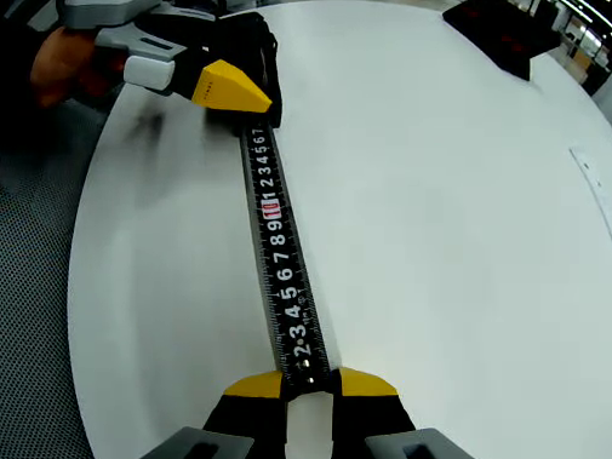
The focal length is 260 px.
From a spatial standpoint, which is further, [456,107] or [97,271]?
[456,107]

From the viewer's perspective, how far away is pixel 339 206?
0.158 m

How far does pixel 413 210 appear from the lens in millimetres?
156

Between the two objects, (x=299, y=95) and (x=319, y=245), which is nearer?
(x=319, y=245)

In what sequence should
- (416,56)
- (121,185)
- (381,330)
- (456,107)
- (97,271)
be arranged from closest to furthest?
(381,330), (97,271), (121,185), (456,107), (416,56)

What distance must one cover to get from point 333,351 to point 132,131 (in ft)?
0.889

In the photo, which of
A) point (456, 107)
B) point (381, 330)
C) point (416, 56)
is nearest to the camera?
point (381, 330)

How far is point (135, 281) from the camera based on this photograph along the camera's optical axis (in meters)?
0.144

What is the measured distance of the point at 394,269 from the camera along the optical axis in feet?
0.463

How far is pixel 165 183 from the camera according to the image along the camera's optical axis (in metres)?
0.175

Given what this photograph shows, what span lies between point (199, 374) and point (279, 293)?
72 millimetres

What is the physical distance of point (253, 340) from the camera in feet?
0.421

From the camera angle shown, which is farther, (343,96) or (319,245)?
(343,96)

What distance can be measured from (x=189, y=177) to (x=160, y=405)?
15.9cm

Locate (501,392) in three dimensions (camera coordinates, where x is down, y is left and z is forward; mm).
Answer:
(103, -126, 103)

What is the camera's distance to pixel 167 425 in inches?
4.16

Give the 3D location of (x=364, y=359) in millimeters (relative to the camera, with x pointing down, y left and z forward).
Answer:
(69, -31, 122)

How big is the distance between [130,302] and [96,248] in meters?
0.063

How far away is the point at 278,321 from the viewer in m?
0.111

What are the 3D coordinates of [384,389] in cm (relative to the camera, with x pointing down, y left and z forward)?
(6.0, -3.0, 8.0)

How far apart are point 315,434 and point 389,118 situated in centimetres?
22.8

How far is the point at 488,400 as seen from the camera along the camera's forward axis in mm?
103

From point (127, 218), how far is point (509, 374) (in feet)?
0.971
